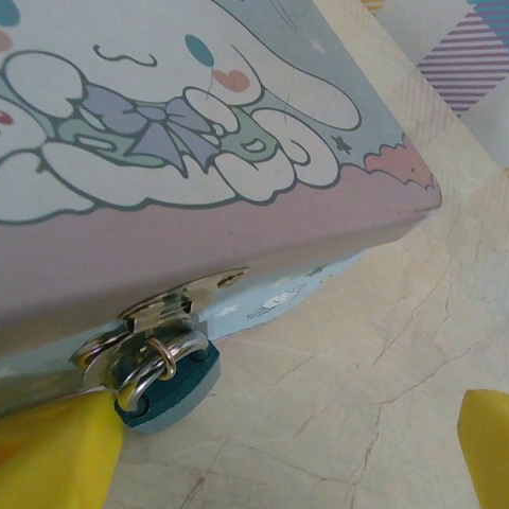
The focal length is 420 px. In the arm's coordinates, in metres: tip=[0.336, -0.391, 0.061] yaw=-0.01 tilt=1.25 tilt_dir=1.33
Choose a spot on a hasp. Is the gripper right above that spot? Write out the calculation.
Hasp: pixel (181, 304)
Spot straight below the gripper: (208, 456)
Error right in the image ~ -0.034 m
Error up in the image ~ 0.008 m
Image right, in the arm's axes = (cos(yaw), sin(yaw)) = (cos(-0.01), sin(-0.01)) = (1.000, -0.010)
Image up, in the arm's axes = (-sin(yaw), cos(yaw)) = (0.010, 1.000)
Move = error right * image right + error up * image up = -0.034 * (1.000, -0.010) + 0.008 * (0.010, 1.000) = (-0.034, 0.008) m
New position = tip + move = (0.336, -0.391) + (-0.034, 0.008) = (0.302, -0.383) m
Length of the move = sqrt((-0.034)**2 + 0.008**2) = 0.035 m
Lined up (within 0.02 m)? 0.035 >= 0.02, so no
